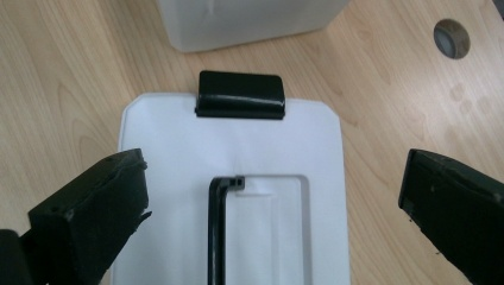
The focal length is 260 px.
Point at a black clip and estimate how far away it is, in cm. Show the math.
Position in the image: (239, 94)
Edge pixels: (198, 93), (285, 97)
Size in pixels = sqrt((285 - 198)^2 + (97 - 93)^2) = 87 px
Real size ≈ 6.7 cm
Distance = focal length * real size / size in pixels = 260 * 6.7 / 87 = 20.0 cm
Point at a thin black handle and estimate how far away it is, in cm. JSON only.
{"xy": [218, 232], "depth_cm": 18.3}
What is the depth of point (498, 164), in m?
0.280
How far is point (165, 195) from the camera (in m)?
0.196
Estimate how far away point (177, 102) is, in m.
0.201
